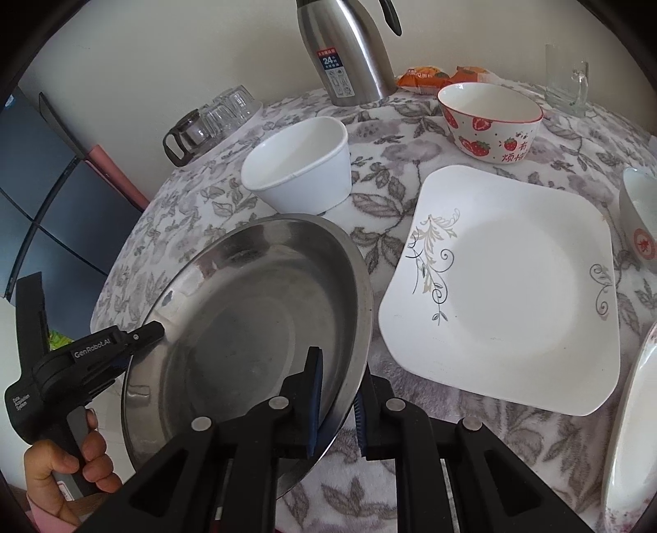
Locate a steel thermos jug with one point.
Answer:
(341, 45)

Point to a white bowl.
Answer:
(302, 166)

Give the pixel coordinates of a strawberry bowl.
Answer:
[491, 121]

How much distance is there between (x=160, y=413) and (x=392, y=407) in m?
0.204

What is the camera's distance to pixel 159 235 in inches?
15.04

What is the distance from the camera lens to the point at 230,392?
160mm

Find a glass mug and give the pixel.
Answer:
(567, 82)

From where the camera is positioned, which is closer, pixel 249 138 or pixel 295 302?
pixel 295 302

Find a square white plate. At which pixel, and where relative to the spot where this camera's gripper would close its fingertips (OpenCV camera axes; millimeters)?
(505, 283), offset (118, -41, 17)

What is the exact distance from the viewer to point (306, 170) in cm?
18.5

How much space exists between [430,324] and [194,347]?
19.6 centimetres

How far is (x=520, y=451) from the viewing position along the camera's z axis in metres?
0.098

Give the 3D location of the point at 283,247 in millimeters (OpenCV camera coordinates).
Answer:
(-41, -34, 203)

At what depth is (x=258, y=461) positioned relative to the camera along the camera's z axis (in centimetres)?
5.3

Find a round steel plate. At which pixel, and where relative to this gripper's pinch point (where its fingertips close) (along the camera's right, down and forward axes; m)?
(255,316), offset (-0.062, -0.015, 0.061)

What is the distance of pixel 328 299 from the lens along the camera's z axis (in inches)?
6.59

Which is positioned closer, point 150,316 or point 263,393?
point 263,393

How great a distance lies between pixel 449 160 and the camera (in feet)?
0.718

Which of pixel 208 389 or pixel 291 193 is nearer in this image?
pixel 208 389

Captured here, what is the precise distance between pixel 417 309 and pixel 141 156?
1.330 m

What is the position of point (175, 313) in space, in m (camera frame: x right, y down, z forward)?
(-0.159, 0.024, 0.219)

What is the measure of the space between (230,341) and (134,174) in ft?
4.681

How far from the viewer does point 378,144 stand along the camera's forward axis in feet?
0.880
